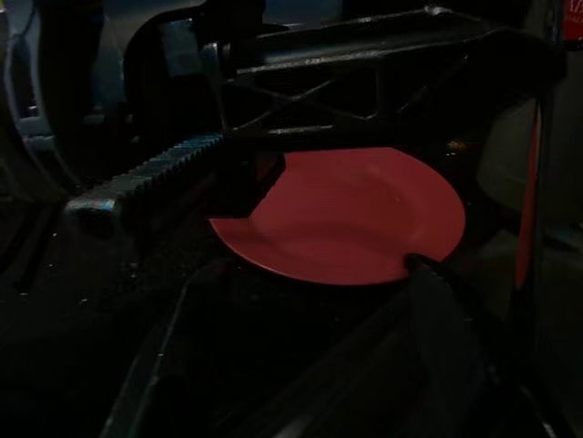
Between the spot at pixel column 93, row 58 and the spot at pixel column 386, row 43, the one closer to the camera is the spot at pixel column 386, row 43.
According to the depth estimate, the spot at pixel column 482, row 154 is 41.9 centimetres from the camera.
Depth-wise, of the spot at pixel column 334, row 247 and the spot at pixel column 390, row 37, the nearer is the spot at pixel column 390, row 37.
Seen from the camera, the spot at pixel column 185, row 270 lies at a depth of 25.5 centimetres.
